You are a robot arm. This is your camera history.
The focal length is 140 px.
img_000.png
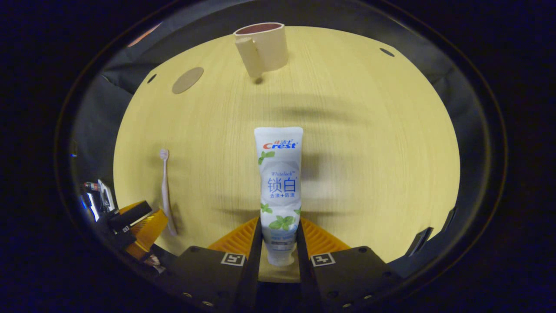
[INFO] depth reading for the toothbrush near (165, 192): 173mm.
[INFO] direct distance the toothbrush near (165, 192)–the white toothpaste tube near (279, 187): 207mm.
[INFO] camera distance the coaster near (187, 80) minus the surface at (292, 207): 119mm.
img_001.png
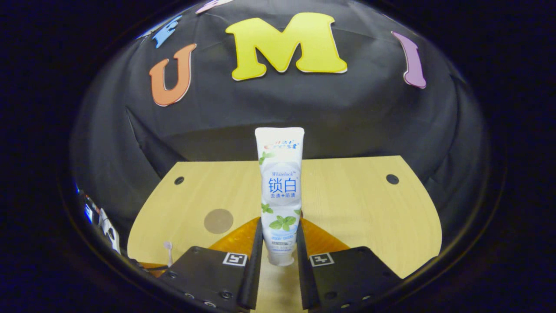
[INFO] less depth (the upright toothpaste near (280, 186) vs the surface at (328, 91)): The upright toothpaste near (280, 186).
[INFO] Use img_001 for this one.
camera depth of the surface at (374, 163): 459mm.
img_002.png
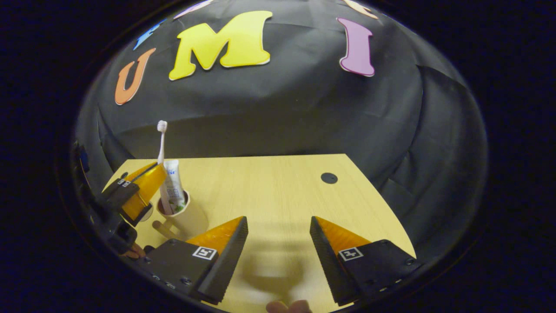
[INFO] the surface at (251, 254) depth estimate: 201mm.
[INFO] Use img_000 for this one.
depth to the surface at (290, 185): 112mm.
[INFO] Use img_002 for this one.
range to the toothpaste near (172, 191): 207mm.
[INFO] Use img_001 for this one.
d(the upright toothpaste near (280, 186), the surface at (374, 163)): 512mm.
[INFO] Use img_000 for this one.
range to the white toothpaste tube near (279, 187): 112mm.
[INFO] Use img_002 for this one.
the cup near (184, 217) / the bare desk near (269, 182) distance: 252mm.
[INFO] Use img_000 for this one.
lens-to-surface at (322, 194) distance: 158mm.
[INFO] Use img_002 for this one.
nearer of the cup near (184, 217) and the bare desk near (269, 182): The cup.
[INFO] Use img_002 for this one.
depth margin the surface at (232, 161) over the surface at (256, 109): 77mm.
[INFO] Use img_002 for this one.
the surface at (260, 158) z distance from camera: 508mm.
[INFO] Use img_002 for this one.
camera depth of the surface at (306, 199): 336mm.
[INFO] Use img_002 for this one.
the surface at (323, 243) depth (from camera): 88mm.
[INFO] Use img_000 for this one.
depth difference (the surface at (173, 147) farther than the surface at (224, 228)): 32mm.
